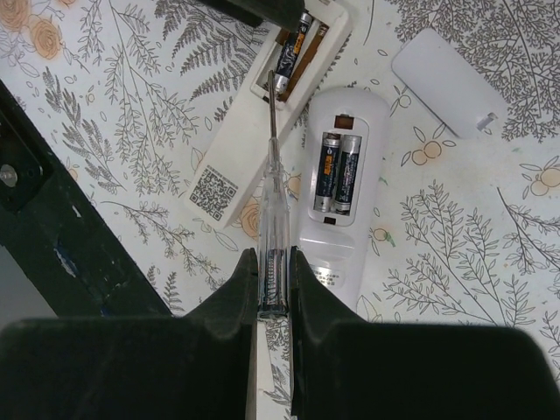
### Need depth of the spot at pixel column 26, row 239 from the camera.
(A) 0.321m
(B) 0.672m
A

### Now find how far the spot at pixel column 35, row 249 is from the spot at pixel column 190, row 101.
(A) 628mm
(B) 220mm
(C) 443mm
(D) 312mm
B

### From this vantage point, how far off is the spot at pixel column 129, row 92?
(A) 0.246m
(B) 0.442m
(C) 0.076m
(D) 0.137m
A

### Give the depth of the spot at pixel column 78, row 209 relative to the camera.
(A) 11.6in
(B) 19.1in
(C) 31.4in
A

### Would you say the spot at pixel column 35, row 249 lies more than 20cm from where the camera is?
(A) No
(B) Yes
B

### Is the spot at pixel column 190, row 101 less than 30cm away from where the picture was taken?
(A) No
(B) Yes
B

